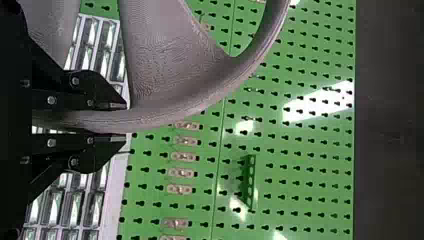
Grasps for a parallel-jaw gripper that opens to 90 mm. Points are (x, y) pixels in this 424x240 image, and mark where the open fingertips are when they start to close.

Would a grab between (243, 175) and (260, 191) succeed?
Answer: Yes

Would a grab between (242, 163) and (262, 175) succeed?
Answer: Yes

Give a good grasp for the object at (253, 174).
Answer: [[241, 192], [260, 193]]

